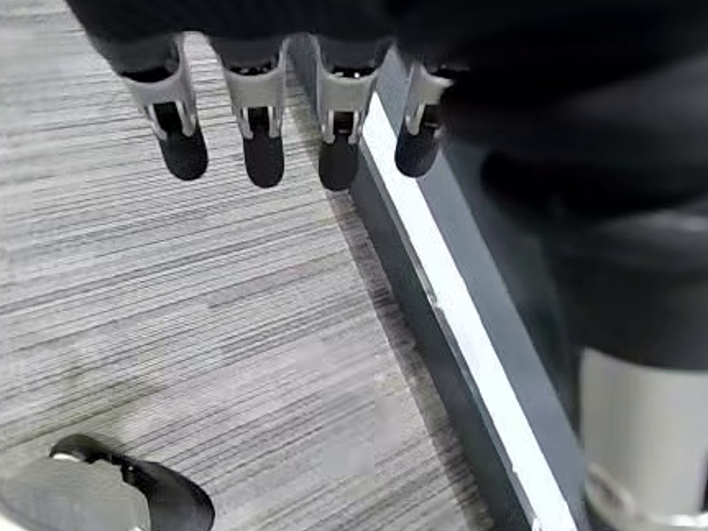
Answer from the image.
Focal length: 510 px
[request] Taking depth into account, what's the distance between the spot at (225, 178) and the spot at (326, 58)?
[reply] 0.599 meters
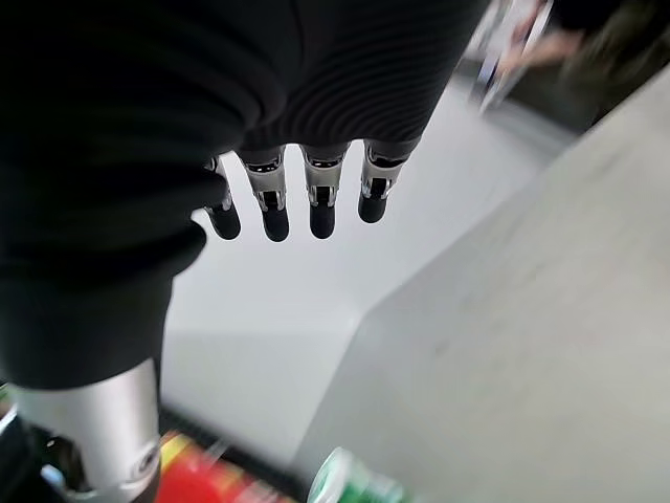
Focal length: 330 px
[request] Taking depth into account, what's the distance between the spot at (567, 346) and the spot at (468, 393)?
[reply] 0.137 meters
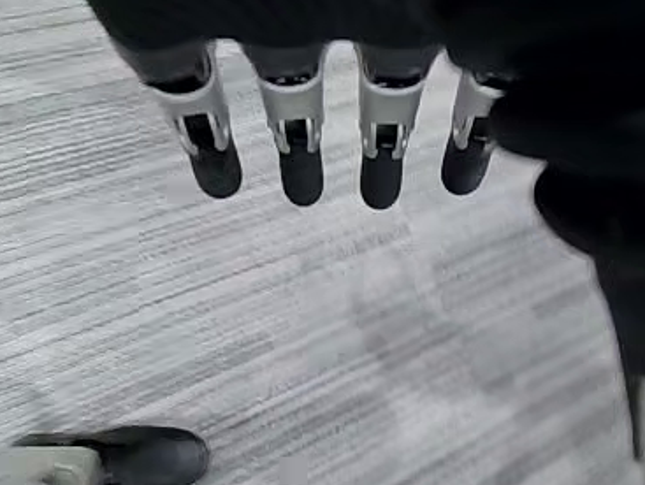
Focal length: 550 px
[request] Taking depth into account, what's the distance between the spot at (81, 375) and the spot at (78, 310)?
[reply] 0.067 meters
